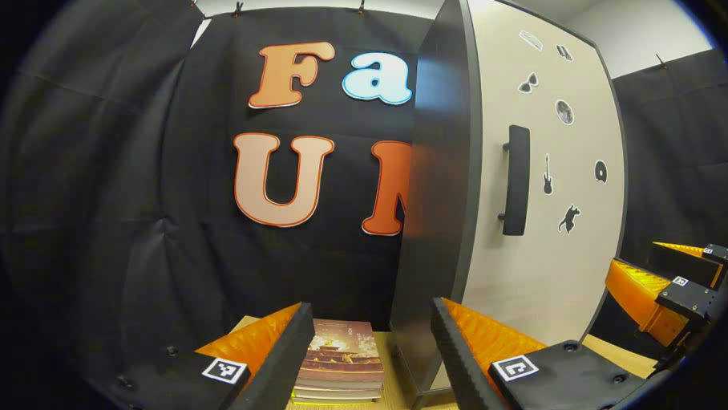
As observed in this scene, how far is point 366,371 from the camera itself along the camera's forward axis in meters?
0.388

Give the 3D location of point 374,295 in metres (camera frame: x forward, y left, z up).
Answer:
(0.757, -0.030, -0.322)

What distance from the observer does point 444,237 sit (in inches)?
14.24

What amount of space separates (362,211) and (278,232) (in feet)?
0.863

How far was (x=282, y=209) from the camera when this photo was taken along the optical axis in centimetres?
73.8

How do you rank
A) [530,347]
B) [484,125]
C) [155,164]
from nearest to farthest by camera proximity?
[530,347], [484,125], [155,164]

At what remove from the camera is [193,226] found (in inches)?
28.14

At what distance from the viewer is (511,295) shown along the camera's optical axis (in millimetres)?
300

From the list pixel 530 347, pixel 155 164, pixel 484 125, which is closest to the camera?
pixel 530 347

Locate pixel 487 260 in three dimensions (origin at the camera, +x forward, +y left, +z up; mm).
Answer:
(295, -157, -82)

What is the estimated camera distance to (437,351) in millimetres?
310

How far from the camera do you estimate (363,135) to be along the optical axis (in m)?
0.762

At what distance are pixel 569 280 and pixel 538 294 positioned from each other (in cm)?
7.9

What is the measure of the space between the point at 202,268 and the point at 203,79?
0.758 m

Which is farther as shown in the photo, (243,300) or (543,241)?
(243,300)

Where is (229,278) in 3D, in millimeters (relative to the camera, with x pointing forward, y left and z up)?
(756, 454, -291)

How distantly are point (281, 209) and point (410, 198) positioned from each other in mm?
383

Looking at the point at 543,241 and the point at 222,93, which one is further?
the point at 222,93

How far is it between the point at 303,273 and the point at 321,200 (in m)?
0.260

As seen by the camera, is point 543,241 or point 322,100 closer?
point 543,241

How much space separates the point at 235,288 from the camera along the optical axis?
757mm

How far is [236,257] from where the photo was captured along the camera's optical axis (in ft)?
2.466

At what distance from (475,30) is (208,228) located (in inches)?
36.07
